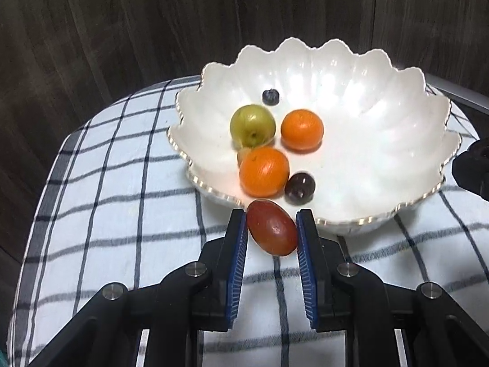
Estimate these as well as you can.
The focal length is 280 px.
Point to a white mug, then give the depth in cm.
not in frame
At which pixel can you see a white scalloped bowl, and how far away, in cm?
(387, 128), 30.8 centimetres
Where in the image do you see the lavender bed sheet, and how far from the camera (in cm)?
no lavender bed sheet visible
